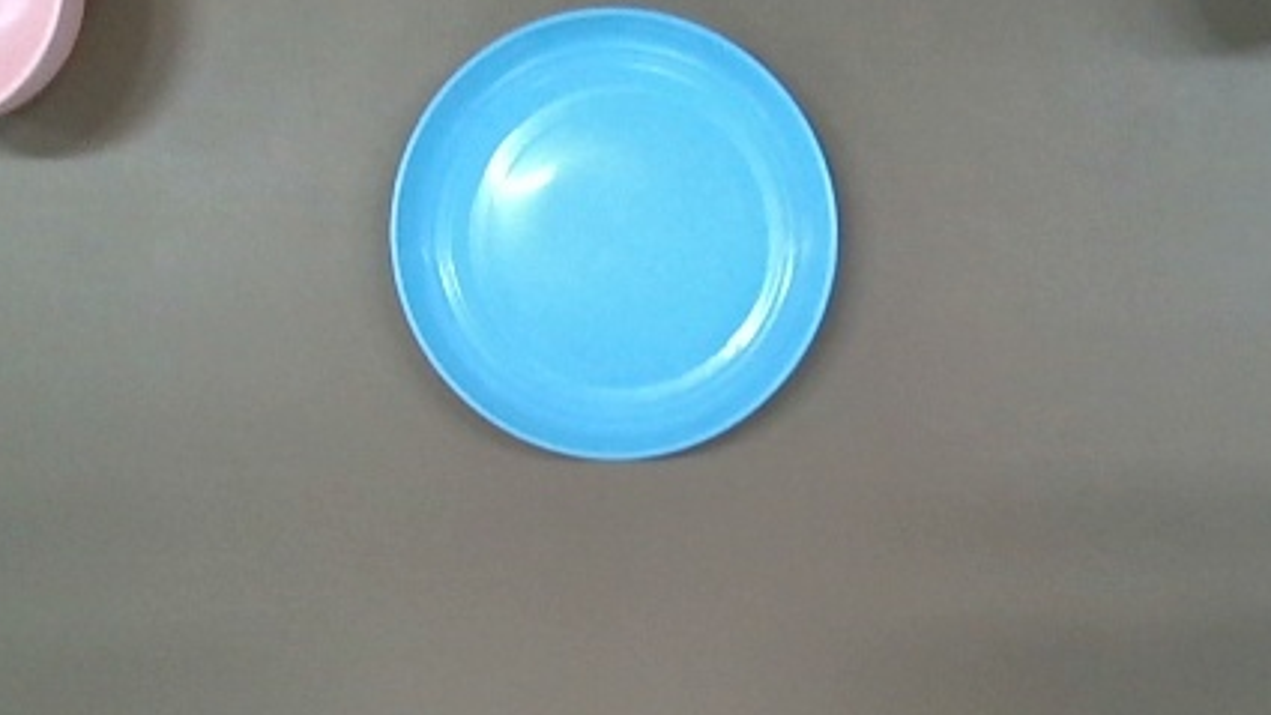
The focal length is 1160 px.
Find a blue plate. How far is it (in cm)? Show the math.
Pixel: (617, 234)
Edges: (614, 10), (614, 459)
Apparent span = 459 − 10 = 449 px
Real span ≈ 20.1 cm
Depth = focal length × real span ÷ apparent span = 1160 × 20.1 ÷ 449 = 51.9 cm
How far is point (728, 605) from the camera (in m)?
0.56
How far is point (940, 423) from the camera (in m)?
0.55
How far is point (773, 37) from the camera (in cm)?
52.5
